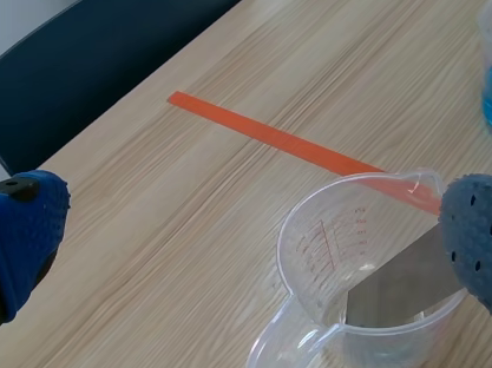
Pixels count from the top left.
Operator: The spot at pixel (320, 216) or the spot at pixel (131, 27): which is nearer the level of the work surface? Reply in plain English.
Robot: It's the spot at pixel (131, 27).
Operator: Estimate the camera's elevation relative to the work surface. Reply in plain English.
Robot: The camera is at 28.6 centimetres.
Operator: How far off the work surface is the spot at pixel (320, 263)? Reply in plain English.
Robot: Its height is 3.5 centimetres.
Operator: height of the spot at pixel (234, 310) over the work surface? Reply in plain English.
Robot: It's 0.0 centimetres up.
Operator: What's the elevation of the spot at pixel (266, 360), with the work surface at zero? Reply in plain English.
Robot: Its height is 7.1 centimetres.
